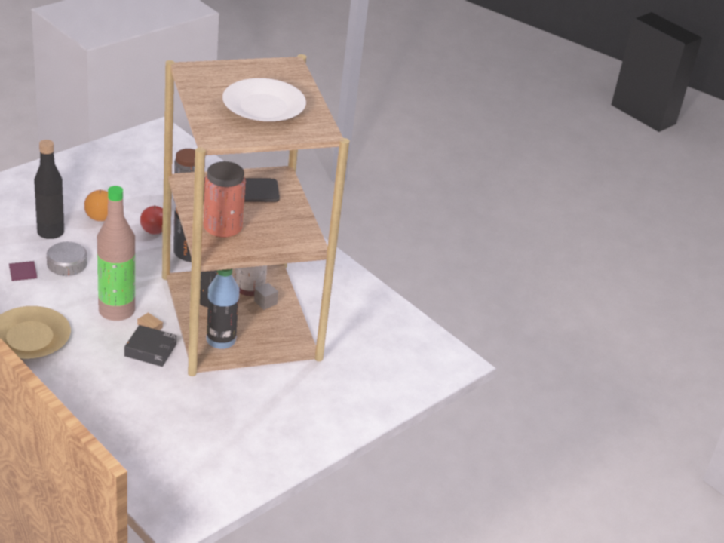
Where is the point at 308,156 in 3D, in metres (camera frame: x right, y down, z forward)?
(-0.195, -0.421, 4.684)

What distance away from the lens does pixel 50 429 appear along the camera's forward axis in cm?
206.2

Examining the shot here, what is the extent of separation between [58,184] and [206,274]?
40.4 centimetres

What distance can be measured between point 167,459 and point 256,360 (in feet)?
1.027

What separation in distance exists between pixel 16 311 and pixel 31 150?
2.040 metres

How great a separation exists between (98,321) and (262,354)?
1.142 feet

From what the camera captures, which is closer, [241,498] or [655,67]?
[241,498]

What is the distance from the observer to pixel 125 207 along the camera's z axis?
294.6 cm

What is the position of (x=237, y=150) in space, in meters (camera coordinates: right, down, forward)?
(-0.218, -0.212, 2.236)

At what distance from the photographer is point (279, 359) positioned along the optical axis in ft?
8.456

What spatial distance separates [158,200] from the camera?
9.781 ft

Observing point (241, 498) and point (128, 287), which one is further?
point (128, 287)

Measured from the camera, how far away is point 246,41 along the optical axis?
17.461 ft

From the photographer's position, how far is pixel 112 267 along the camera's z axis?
2.547 meters

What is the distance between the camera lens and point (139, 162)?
10.163ft

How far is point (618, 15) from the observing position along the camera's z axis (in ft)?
17.920

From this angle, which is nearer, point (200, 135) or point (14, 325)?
point (200, 135)
